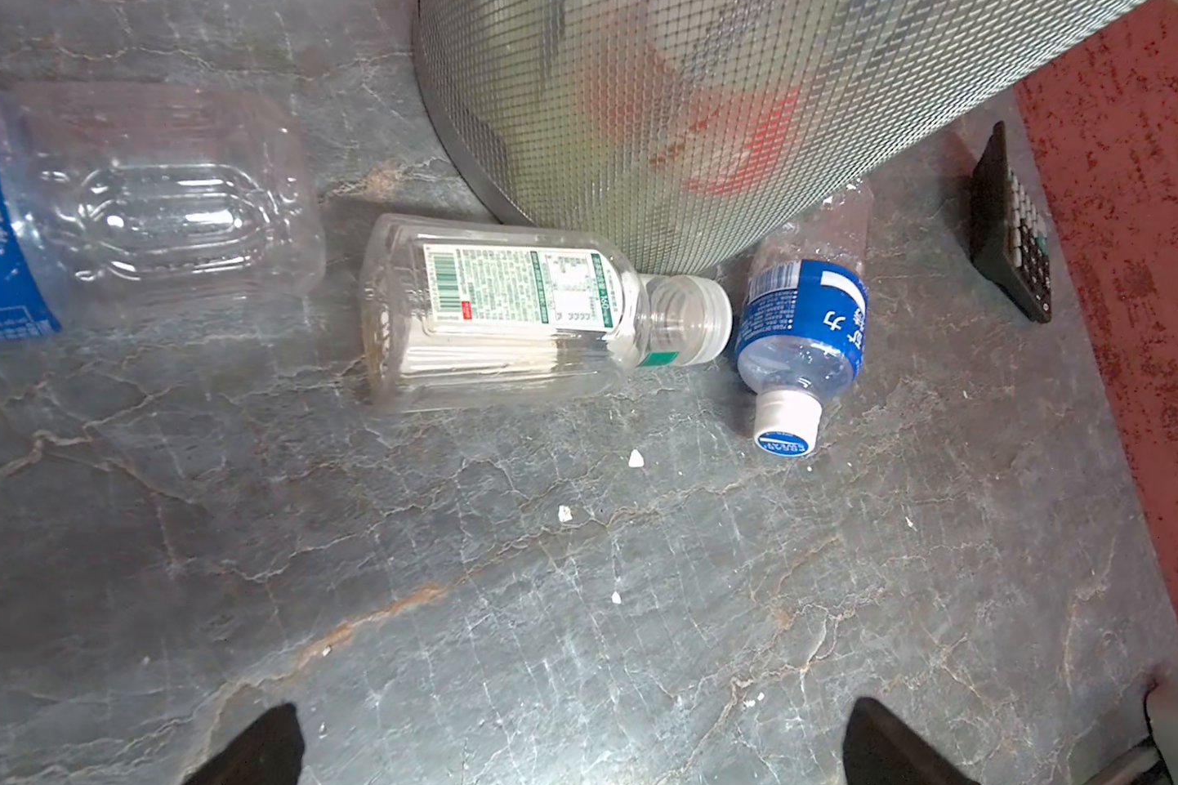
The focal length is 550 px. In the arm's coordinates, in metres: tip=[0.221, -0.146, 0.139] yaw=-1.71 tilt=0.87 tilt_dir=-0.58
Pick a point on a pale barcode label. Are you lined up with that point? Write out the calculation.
Pale barcode label: pixel (777, 277)
Where the gripper would land, going straight down: (404, 665)
Gap right in the image ≈ 0.170 m
Gap up in the image ≈ 0.173 m
Image right, in the arm's axes = (cos(yaw), sin(yaw)) = (cos(-1.71), sin(-1.71)) = (-0.139, -0.990)
Image up, in the arm's axes = (-sin(yaw), cos(yaw)) = (0.990, -0.139)
Move = gap right × image right + gap up × image up = 0.170 × (-0.139, -0.990) + 0.173 × (0.990, -0.139) = (0.148, -0.192) m
Target = tip + move = (0.221, -0.146) + (0.148, -0.192) = (0.369, -0.338) m
Distance to move = √(0.148² + (-0.192)²) = 0.242 m
Lined up (within 0.02 m)? 0.242 ≥ 0.02, so no
